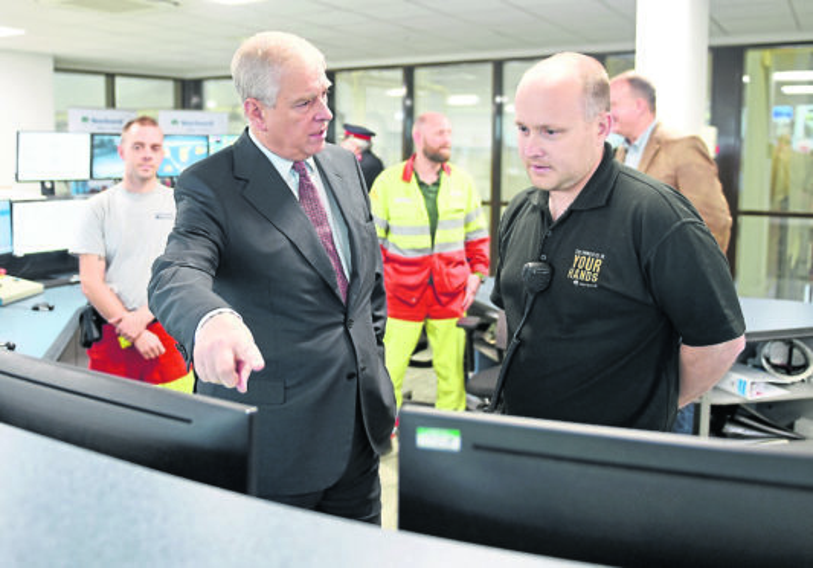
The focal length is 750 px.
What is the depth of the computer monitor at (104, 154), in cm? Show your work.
Endpoints: (106, 133), (106, 179)
True size ≈ 35.8 cm
Size in the image = 179 − 133 = 46 px
Distance = focal length × true size ÷ size in the image = 750 × 35.8 ÷ 46 = 583.7 cm
